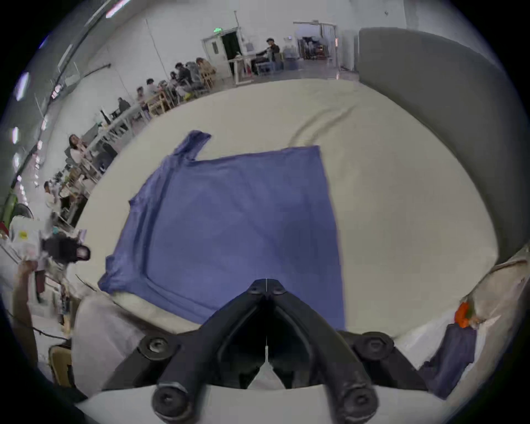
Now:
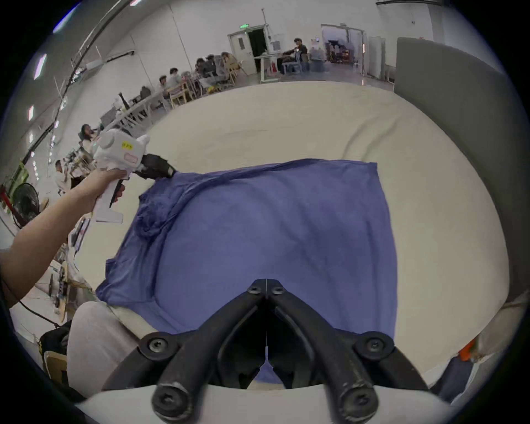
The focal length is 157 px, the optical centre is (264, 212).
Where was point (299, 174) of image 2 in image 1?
[250, 163]
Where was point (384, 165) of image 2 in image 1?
[329, 148]
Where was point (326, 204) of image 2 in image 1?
[269, 183]
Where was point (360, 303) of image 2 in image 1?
[299, 256]
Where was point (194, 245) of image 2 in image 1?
[171, 226]
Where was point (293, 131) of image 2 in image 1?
[250, 130]
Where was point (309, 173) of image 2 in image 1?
[259, 162]
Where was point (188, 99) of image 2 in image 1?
[166, 109]
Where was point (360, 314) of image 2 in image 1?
[300, 265]
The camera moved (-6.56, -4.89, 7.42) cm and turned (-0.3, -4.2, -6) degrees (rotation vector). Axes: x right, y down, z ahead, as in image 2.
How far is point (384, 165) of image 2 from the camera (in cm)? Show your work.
Same point in image 1: (329, 148)
Lens distortion: too large to triangulate
Depth ≈ 28.9 cm
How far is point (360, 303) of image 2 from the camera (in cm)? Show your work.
Same point in image 1: (299, 256)
Lens distortion: too large to triangulate
Depth ≈ 16.5 cm
